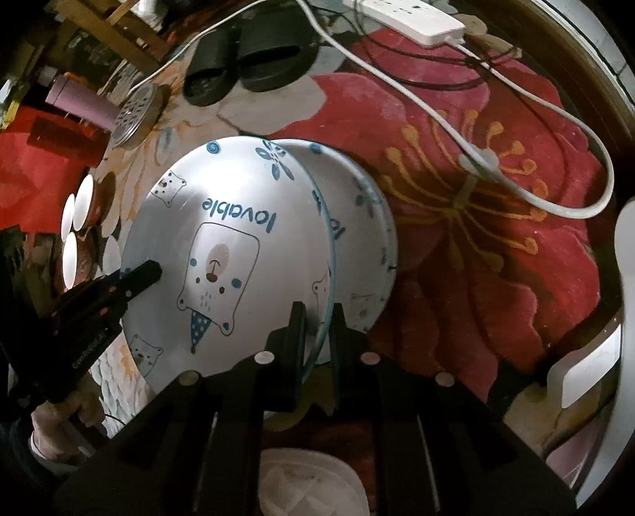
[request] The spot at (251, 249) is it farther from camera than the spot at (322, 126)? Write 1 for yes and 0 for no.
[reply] 0
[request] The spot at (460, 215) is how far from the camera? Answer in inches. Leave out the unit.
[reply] 7.2
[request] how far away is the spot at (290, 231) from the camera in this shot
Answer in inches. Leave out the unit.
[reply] 5.4
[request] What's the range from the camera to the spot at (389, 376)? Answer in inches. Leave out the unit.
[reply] 2.6
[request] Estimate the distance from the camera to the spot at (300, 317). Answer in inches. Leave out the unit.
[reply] 4.2
